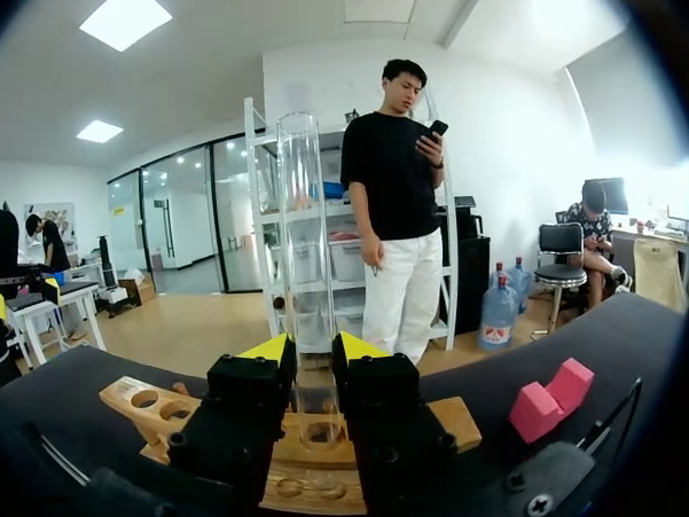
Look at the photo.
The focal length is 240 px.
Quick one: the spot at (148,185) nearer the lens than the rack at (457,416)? no
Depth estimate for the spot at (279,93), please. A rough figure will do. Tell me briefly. 5 ft from the camera.
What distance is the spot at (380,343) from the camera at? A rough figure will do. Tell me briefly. 3 ft, roughly.
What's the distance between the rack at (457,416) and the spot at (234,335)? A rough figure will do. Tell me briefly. Roughly 7 ft.
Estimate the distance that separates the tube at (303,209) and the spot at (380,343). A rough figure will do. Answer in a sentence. That's roughly 3 ft.
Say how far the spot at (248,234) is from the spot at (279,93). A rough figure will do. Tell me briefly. Close to 7 ft.
